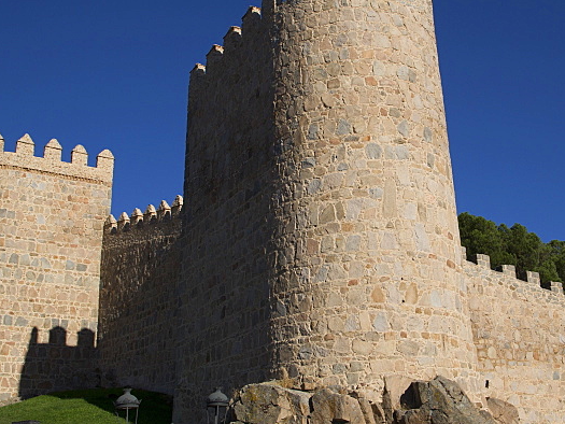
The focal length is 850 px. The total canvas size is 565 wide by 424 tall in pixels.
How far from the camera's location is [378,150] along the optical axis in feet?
48.6

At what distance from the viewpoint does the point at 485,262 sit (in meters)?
21.7

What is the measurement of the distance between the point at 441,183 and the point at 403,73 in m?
2.16

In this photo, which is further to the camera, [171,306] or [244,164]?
[171,306]

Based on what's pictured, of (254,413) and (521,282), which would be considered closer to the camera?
(254,413)

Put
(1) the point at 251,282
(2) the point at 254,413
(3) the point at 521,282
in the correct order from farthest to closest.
(3) the point at 521,282, (1) the point at 251,282, (2) the point at 254,413

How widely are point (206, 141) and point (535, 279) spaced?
391 inches

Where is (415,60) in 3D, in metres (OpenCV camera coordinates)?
(2.50, -2.84, 15.78)

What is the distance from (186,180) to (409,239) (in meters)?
7.50

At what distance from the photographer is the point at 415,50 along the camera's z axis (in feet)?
52.1

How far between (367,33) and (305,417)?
7.02 meters

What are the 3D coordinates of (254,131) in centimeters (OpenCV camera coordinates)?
(-54, -158, 1680)

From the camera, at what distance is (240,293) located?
16.2 metres

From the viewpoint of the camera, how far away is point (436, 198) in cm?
1493

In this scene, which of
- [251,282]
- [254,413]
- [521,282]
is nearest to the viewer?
[254,413]

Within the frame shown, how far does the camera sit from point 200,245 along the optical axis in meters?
18.6

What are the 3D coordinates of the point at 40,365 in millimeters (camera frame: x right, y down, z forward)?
(-6989, 4443, 25767)

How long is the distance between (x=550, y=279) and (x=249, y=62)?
20699 mm

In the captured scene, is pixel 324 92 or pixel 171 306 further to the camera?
pixel 171 306

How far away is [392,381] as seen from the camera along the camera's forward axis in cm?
1342

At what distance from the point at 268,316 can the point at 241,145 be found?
398cm

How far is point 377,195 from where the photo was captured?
1450 centimetres

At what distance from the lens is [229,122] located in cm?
1806
